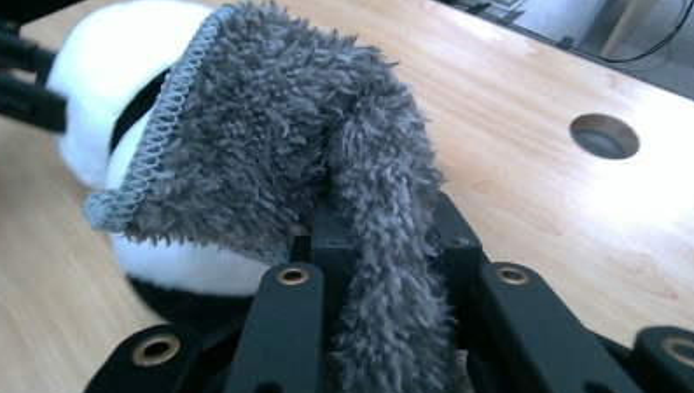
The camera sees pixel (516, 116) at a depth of 31cm.
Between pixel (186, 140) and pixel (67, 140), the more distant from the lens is pixel (67, 140).
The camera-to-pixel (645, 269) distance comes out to 23cm.
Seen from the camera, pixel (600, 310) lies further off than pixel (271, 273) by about 14cm.
